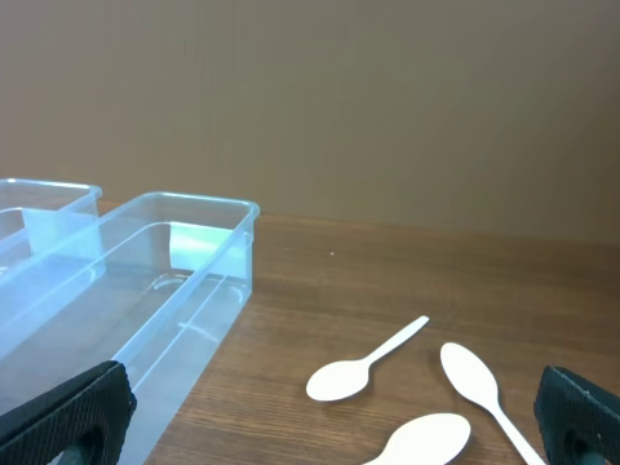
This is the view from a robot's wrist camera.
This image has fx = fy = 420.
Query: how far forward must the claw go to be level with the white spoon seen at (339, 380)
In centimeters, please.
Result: 18.6
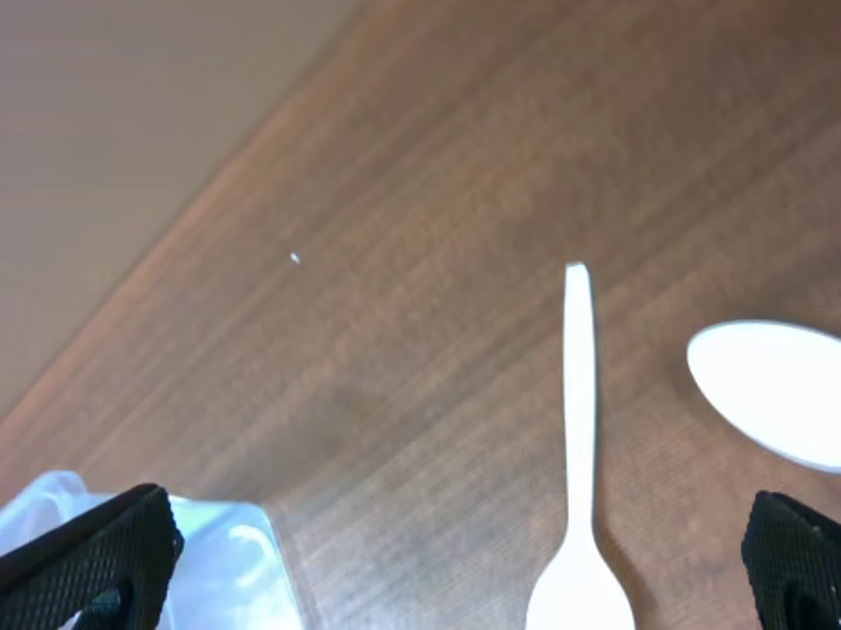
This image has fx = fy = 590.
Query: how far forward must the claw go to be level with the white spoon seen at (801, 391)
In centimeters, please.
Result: 8.3
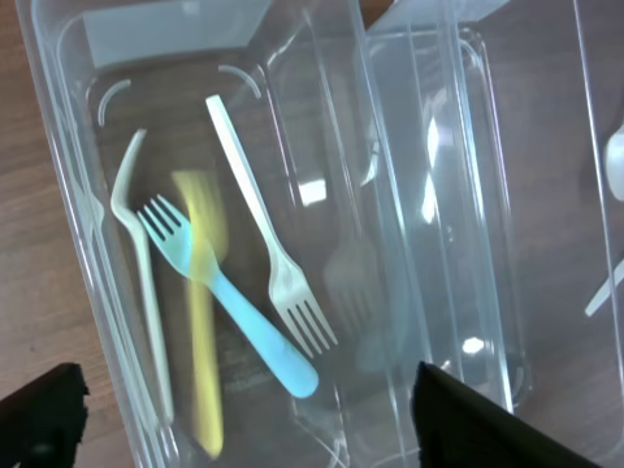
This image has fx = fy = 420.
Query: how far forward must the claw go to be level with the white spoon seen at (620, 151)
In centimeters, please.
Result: 26.5
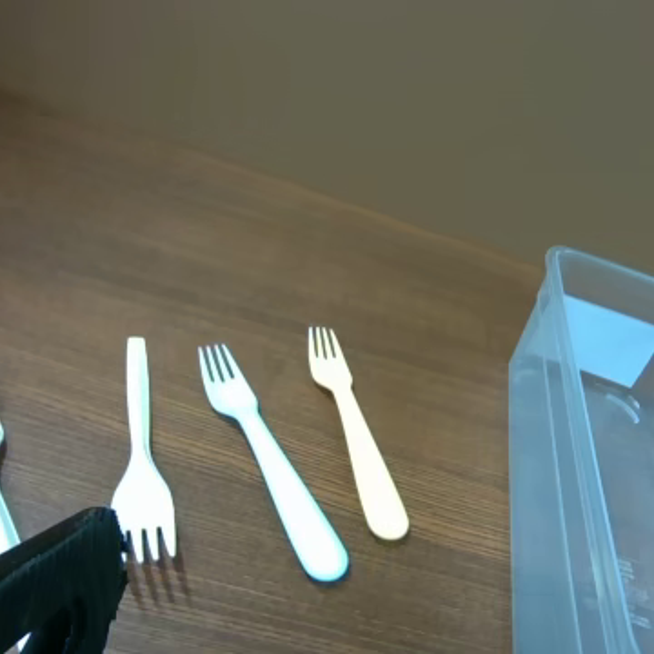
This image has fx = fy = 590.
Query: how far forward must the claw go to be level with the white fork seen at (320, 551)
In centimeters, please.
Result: 12.8
